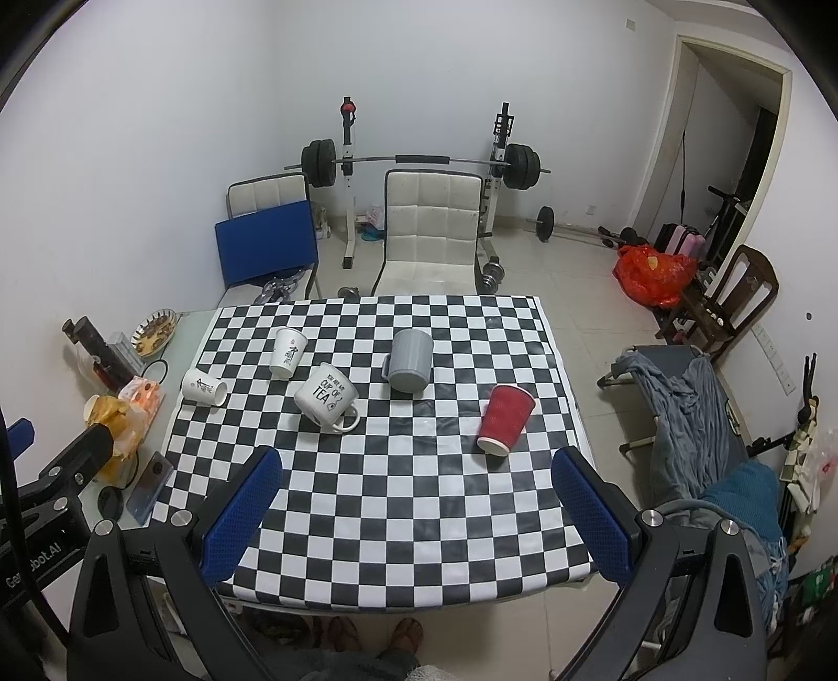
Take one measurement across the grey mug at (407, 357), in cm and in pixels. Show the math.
Physical size ≈ 12.6 cm
Opposite edges: (404, 392), (410, 328)
Size in pixels = √((410 − 404)² + (392 − 328)²) = 64 px
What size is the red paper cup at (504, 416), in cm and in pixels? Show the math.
Physical size ≈ 12.9 cm
Opposite edges: (488, 453), (518, 387)
Size in pixels = √((518 − 488)² + (453 − 387)²) = 72 px
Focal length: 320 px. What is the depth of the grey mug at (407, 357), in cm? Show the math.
Depth = focal length × physical size / size in pixels = 320 × 12.6 / 64 = 63.0 cm
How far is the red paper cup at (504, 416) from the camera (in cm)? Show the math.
Depth = focal length × physical size / size in pixels = 320 × 12.9 / 72 = 57.3 cm
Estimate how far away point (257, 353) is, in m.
0.700
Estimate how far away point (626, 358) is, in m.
1.312
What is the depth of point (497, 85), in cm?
162.2
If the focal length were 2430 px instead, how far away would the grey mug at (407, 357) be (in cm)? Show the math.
Depth = focal length × physical size / size in pixels = 2430 × 12.6 / 64 = 478.4 cm
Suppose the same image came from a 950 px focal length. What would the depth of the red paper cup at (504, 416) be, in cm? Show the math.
Depth = focal length × physical size / size in pixels = 950 × 12.9 / 72 = 170.2 cm
